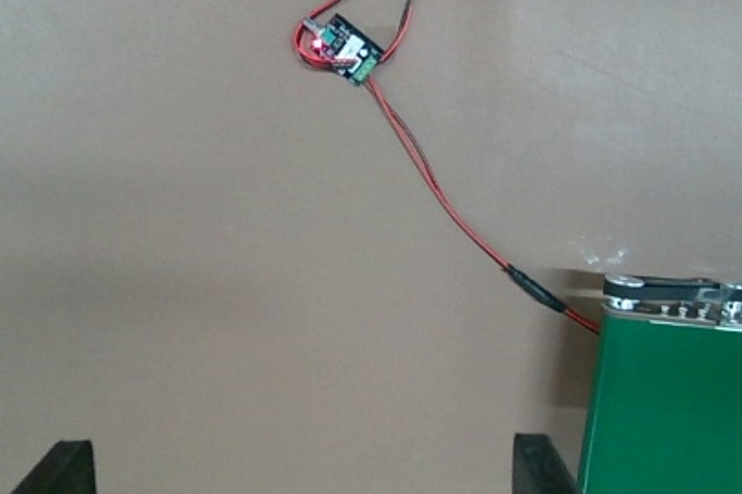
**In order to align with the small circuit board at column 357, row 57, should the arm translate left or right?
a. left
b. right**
b. right

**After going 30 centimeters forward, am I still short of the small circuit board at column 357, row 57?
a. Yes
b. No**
a. Yes

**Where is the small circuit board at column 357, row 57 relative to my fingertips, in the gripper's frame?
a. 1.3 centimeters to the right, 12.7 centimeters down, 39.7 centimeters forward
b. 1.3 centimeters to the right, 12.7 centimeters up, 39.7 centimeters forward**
b. 1.3 centimeters to the right, 12.7 centimeters up, 39.7 centimeters forward

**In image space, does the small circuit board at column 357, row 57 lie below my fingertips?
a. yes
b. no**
b. no

